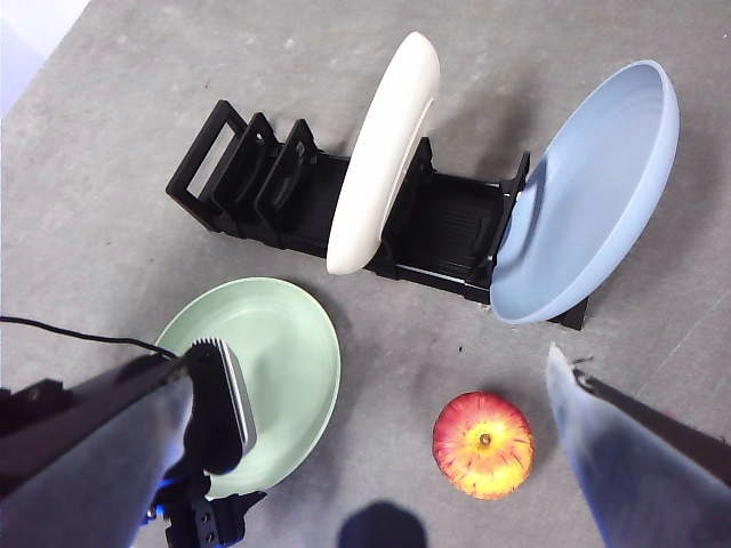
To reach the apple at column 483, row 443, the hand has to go right.
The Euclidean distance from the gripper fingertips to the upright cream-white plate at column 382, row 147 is 21.4 centimeters.
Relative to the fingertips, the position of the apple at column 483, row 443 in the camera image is lower.
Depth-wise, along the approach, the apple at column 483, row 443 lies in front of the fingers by 16.8 centimeters.
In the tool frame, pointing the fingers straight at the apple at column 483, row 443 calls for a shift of 7.4 centimeters to the right and 16.2 centimeters down.
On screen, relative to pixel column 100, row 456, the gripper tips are higher.
